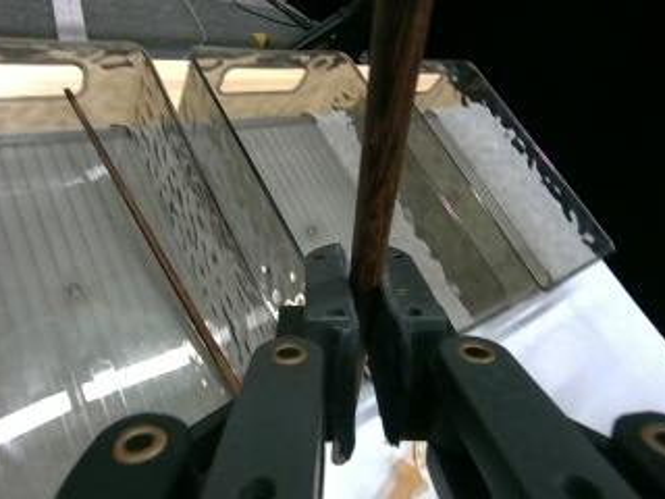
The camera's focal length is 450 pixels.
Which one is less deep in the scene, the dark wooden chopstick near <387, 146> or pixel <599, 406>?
The dark wooden chopstick near <387, 146>.
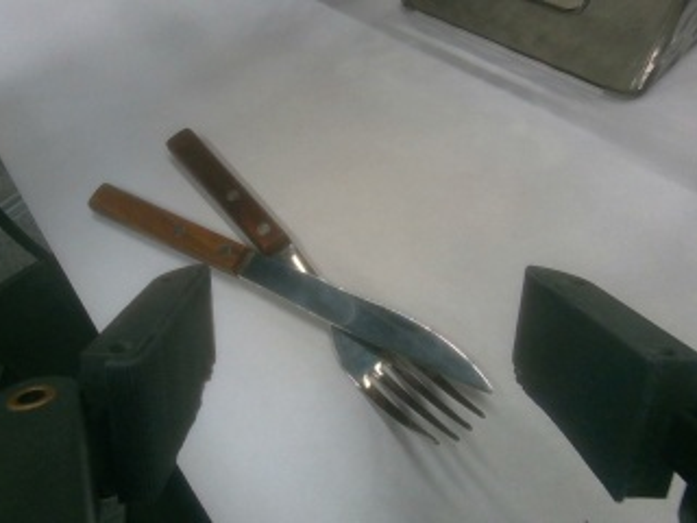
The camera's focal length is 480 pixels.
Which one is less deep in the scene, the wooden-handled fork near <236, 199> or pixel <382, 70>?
The wooden-handled fork near <236, 199>.
